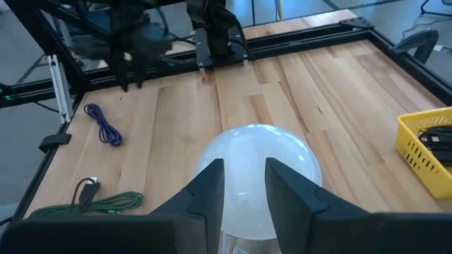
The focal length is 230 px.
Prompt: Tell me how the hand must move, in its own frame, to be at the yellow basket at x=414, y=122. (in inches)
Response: 10.2 inches right / 1.9 inches down / 8.2 inches forward

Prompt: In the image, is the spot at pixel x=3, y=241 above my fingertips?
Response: no

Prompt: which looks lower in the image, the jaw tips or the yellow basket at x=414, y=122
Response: the jaw tips

